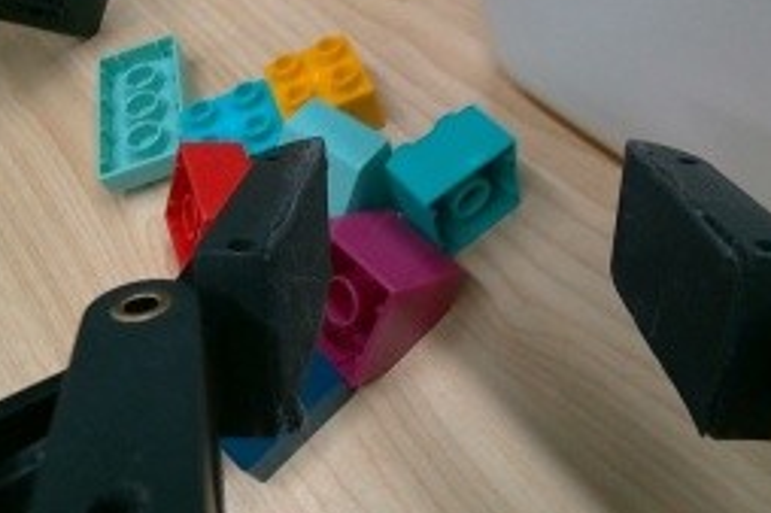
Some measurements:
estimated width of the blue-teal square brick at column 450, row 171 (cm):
3
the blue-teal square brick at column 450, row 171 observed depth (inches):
7
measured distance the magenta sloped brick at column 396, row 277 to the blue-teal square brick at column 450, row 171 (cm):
3
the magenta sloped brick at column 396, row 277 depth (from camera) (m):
0.16
